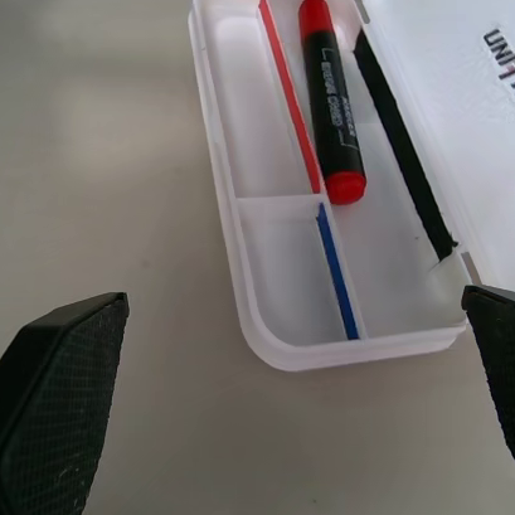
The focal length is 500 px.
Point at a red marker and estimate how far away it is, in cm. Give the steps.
Position in the image: (335, 141)
Edge pixels: (310, 104), (348, 96)
Size in the image = √((348 − 310)² + (104 − 96)²) = 39 px
True size ≈ 1.7 cm
Distance from the camera = focal length × true size ÷ size in the image = 500 × 1.7 ÷ 39 = 21.8 cm
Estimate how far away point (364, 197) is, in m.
0.218
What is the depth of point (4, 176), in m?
0.197
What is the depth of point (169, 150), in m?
0.217
